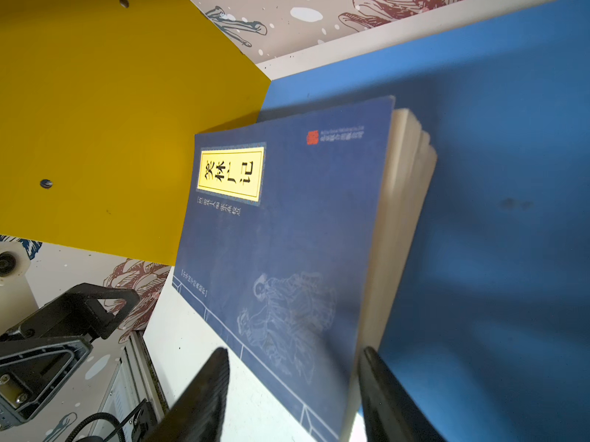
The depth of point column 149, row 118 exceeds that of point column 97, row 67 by 2.7 centimetres.
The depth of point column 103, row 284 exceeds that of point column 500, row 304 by 50.2 centimetres.
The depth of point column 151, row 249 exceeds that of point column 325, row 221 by 10.8 centimetres.
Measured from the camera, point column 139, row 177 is 19.7 centimetres away.
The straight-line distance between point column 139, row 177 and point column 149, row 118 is 4.4 centimetres.
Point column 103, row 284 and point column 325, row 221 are 70.0 centimetres apart.
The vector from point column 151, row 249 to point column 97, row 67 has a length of 13.2 centimetres.
